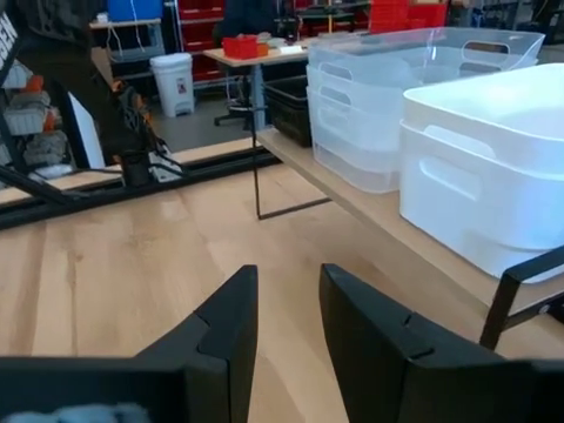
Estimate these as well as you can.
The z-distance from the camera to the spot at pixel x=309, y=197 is 67.3 centimetres.
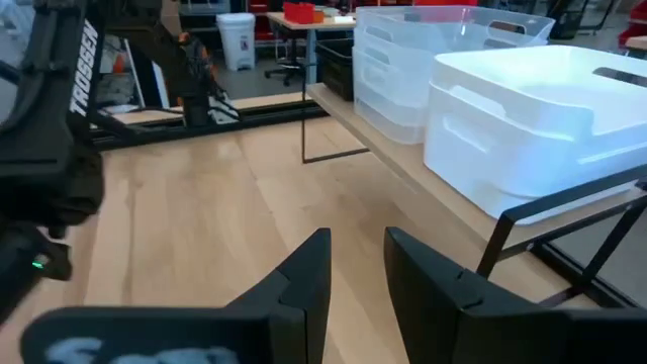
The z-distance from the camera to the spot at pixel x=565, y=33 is 463.3 centimetres.
